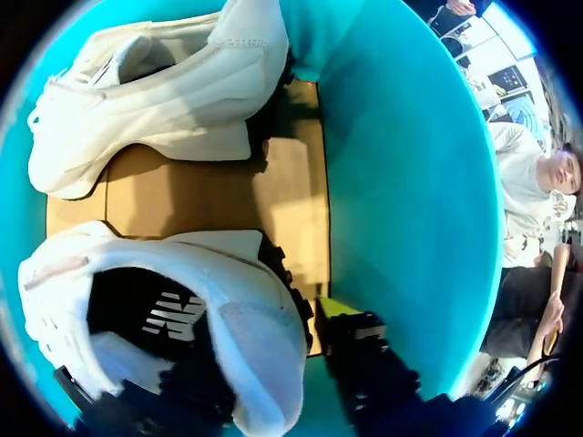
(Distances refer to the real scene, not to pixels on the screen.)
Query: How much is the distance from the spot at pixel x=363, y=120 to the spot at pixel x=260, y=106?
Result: 64 mm
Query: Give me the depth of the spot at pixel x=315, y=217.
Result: 161 mm
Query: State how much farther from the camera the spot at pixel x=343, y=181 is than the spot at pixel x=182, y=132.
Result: 36 mm
